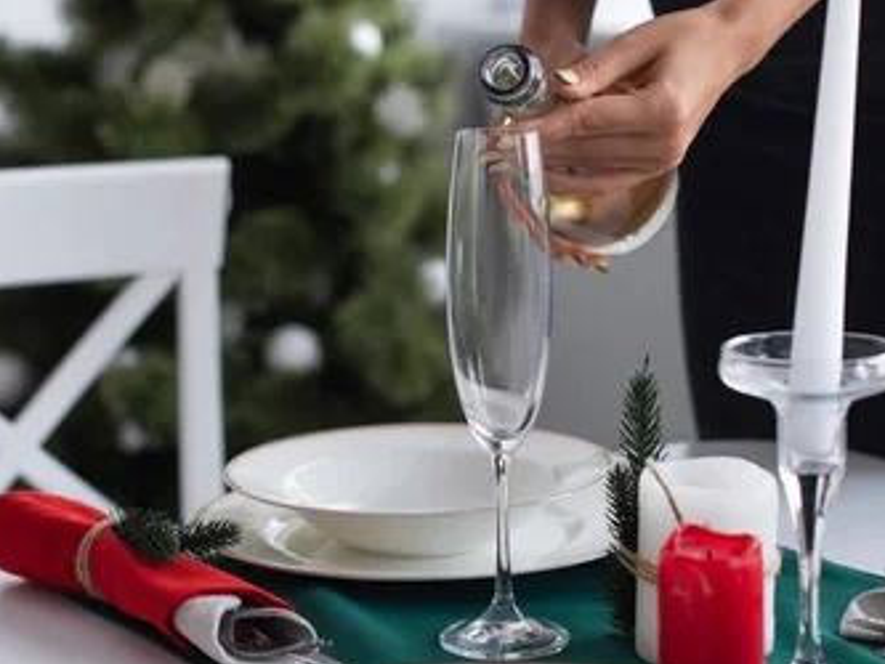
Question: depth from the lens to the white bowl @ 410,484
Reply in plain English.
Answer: 182 cm.

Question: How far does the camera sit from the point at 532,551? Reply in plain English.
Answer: Somewhere near 172 cm.

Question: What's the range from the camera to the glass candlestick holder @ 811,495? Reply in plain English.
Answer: About 149 cm from the camera.

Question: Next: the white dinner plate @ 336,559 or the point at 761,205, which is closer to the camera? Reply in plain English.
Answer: The white dinner plate @ 336,559 is the nearer one.

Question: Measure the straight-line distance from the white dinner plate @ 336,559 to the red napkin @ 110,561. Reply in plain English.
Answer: Roughly 14 cm.

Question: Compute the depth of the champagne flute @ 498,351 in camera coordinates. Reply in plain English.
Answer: About 155 cm.

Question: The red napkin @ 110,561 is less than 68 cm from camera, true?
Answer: No.

